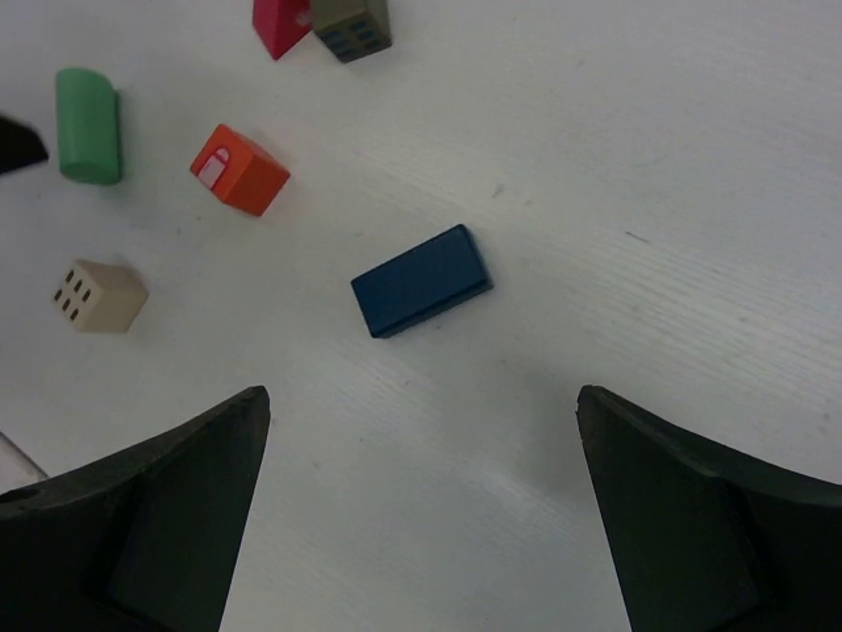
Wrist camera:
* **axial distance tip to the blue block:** 0.08 meters
